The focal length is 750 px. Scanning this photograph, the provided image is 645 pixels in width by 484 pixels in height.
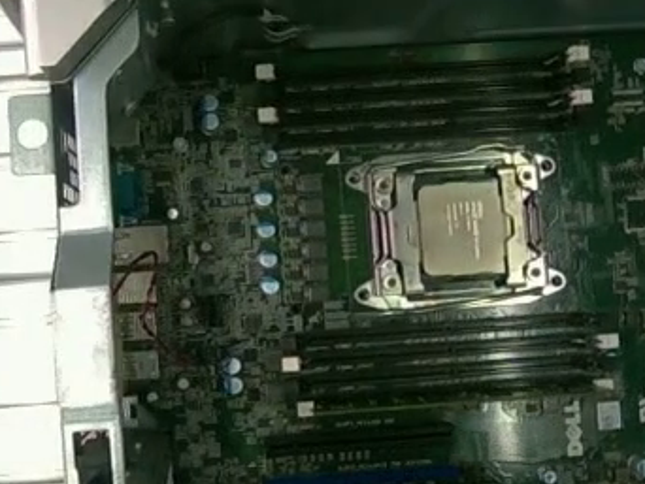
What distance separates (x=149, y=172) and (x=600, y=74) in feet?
0.740

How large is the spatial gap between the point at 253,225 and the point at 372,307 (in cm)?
6.9

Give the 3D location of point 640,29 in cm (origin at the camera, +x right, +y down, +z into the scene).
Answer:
(15.4, -10.4, 39.1)

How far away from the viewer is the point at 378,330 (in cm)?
36.0

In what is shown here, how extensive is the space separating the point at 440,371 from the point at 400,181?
9.3 centimetres

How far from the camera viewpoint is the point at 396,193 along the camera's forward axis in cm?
36.4

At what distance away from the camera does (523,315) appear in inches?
14.68

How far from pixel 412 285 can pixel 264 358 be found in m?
0.078

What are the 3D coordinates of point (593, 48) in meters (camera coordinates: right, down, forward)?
(0.131, -0.095, 0.389)

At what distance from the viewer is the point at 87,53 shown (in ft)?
0.713

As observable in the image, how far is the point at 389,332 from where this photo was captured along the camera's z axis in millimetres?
361

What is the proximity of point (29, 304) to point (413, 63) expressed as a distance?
223 millimetres

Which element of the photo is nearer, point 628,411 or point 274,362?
point 274,362

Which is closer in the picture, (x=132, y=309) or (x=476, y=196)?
(x=132, y=309)

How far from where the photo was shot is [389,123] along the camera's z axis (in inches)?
14.52

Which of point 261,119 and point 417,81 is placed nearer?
point 261,119

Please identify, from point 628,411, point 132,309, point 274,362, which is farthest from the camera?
point 628,411

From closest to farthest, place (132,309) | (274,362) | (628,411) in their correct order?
1. (132,309)
2. (274,362)
3. (628,411)

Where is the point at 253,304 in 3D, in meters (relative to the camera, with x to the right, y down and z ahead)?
(-0.033, 0.030, 0.355)

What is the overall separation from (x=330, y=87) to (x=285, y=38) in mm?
33

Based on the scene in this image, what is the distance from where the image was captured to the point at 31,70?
8.21 inches

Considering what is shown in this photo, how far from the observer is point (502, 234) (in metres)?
0.369

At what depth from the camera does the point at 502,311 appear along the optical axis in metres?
0.372
